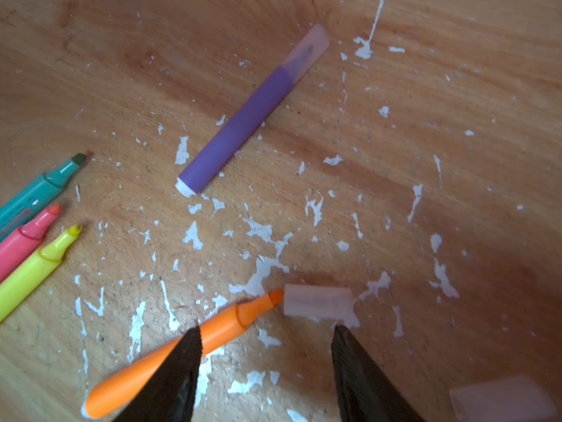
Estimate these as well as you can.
What is the longest measurement of the purple pen at <276, 87> (mm)? Answer: 135 mm
Is the purple pen at <276, 87> small enough across to fit a 37 mm opening? Yes or no? Answer: yes
The orange pen at <117, 390> or the blue pen at <23, 208>: which one is farther away from the camera? Answer: the blue pen
Estimate how far the orange pen at <117, 390> lies from the yellow pen at <34, 266> in the physical scene. (in mm) Answer: 89 mm
